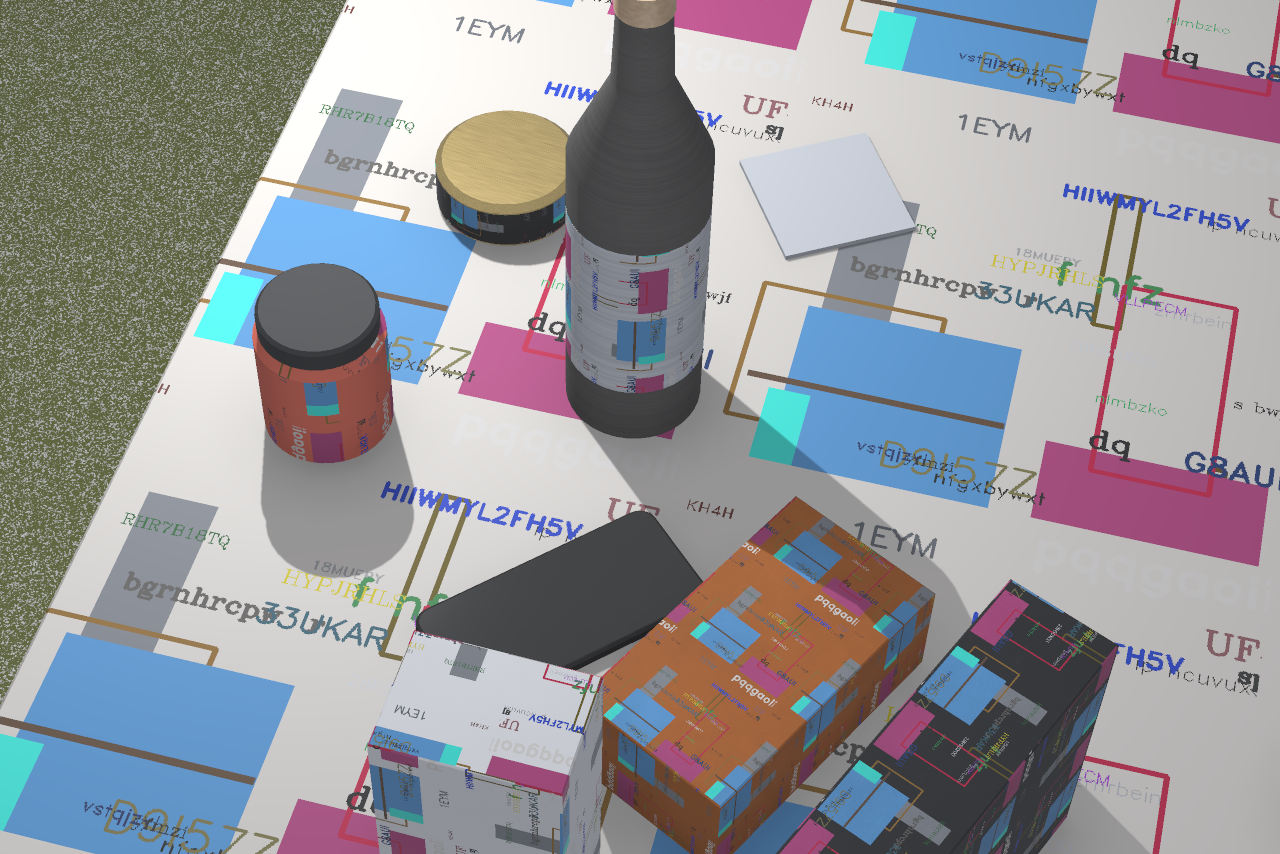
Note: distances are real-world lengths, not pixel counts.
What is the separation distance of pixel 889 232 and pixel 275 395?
1.270 feet

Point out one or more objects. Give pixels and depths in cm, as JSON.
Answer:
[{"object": "tile", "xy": [826, 195], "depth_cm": 152.1}, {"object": "jar", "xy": [323, 363], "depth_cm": 132.2}]

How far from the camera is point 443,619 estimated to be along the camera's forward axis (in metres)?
1.319

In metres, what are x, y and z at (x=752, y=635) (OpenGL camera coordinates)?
(0.055, -0.103, -1.250)

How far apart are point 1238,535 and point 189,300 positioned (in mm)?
1353

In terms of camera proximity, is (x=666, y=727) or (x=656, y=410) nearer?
(x=666, y=727)

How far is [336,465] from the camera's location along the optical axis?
139.0 cm

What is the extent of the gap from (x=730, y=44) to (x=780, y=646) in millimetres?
502

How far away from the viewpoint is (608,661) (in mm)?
1314

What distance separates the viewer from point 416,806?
1124mm

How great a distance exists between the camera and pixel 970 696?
112.2 centimetres

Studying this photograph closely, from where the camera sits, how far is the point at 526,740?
1.097 metres

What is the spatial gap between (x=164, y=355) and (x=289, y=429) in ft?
3.608

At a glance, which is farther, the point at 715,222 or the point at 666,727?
the point at 715,222

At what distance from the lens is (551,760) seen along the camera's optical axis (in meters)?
1.091

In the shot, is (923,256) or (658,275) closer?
(658,275)

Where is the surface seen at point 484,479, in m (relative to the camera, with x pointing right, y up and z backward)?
(-0.085, -0.029, -1.386)

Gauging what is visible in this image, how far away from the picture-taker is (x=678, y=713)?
1221 mm
